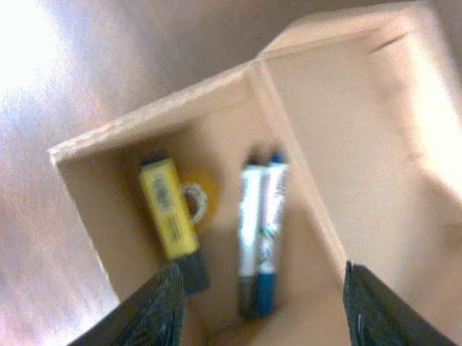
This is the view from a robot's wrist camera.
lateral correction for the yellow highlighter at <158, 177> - left
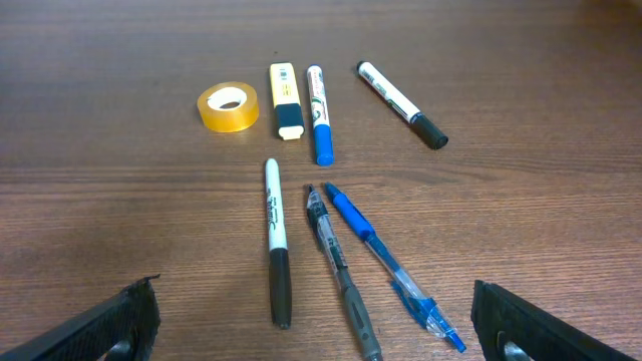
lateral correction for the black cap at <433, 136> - right
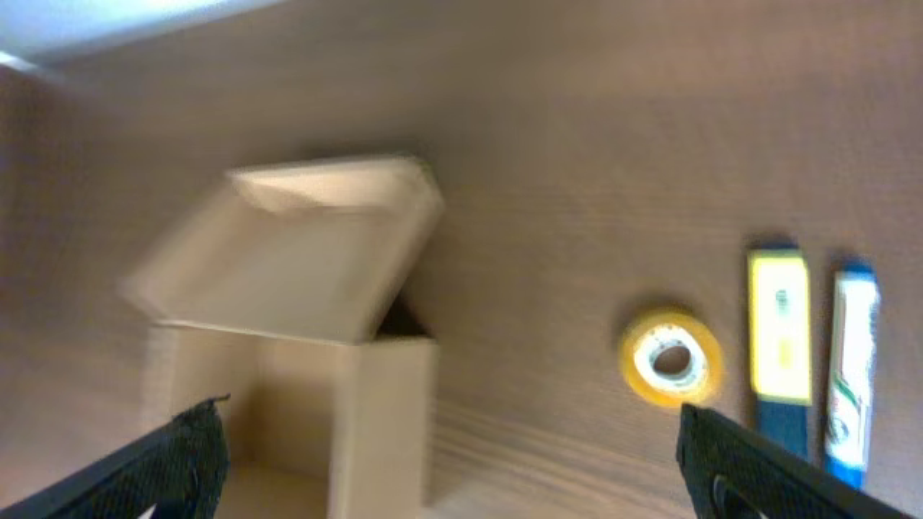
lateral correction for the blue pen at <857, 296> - right
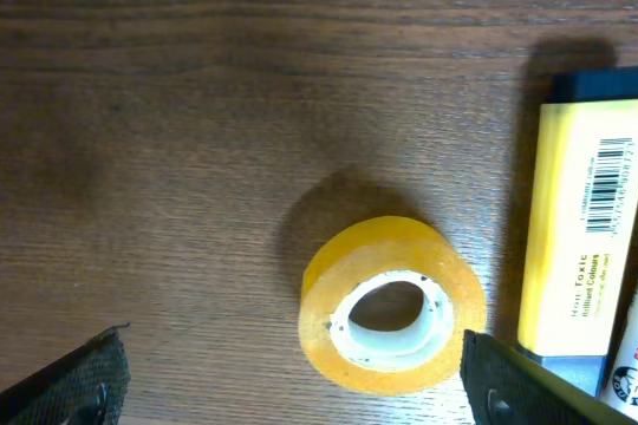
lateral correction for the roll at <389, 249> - right
